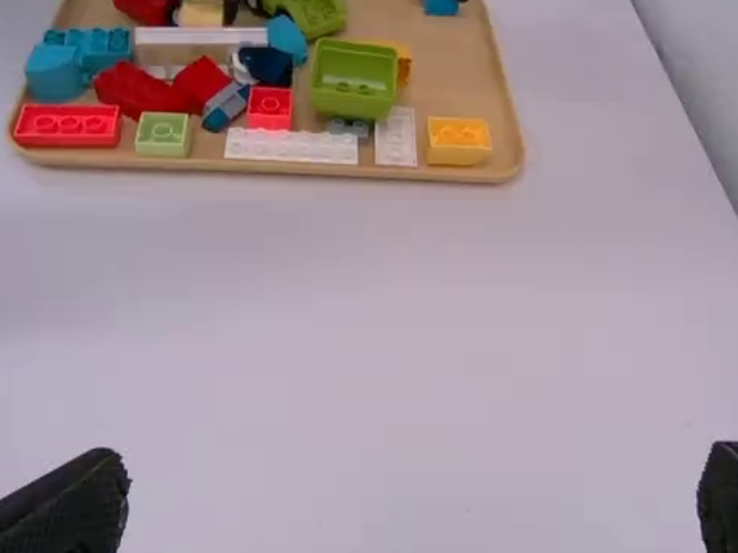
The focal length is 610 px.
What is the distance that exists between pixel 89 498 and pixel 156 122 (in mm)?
390

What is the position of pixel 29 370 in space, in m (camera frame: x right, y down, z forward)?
(-0.188, 0.052, 0.350)

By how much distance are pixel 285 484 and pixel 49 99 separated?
0.334 m

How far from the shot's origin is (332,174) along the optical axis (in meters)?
0.447

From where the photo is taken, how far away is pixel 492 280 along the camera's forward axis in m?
0.414

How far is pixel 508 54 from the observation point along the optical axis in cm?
56.6

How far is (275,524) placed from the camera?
1.032 ft

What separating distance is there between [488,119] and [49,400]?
37.7cm

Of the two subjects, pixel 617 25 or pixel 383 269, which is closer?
pixel 383 269

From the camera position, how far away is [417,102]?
507 mm

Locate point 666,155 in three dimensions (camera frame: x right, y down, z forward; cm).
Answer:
(26.1, -10.6, 50.7)

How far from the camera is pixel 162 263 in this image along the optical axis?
39.7 centimetres

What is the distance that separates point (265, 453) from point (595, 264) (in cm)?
26.3

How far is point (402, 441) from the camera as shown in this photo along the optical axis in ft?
1.130

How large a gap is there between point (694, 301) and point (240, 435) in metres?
0.323

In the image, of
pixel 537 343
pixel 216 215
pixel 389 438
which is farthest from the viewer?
pixel 216 215

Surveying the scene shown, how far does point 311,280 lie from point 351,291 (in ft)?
0.089

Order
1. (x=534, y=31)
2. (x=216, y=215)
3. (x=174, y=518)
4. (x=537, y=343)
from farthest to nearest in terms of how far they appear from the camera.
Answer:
1. (x=534, y=31)
2. (x=216, y=215)
3. (x=537, y=343)
4. (x=174, y=518)

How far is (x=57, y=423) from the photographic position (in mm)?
335

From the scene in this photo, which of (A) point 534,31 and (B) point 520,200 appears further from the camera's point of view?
(A) point 534,31

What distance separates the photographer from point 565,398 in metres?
0.368

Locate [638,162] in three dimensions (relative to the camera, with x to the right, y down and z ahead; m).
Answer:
(0.231, -0.098, 0.498)

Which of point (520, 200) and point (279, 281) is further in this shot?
point (520, 200)
